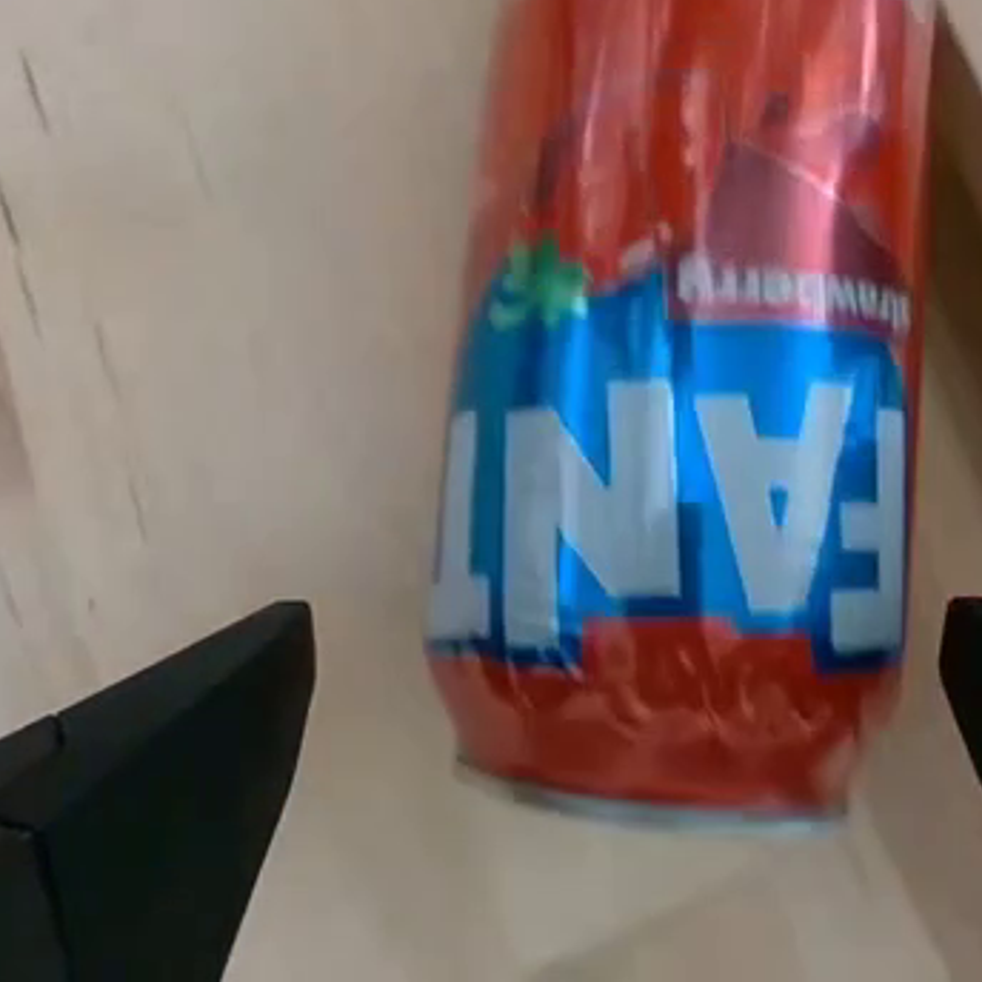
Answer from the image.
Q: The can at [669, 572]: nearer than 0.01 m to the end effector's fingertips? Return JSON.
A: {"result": false}
